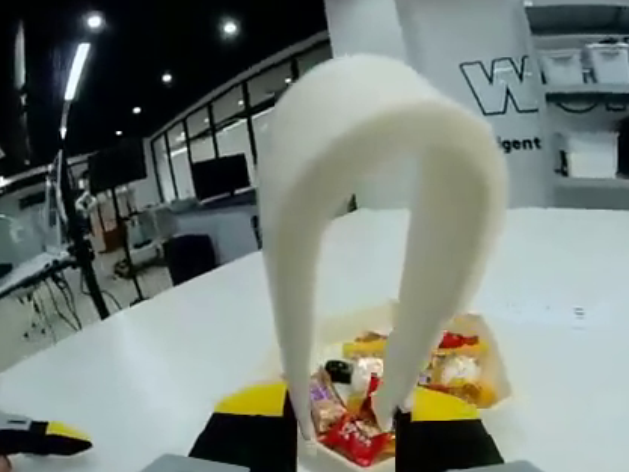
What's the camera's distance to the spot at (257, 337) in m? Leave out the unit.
0.4
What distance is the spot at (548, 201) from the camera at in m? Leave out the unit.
2.0
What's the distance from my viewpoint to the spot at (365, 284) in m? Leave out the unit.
0.5
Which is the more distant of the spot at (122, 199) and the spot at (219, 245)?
spot at (122, 199)
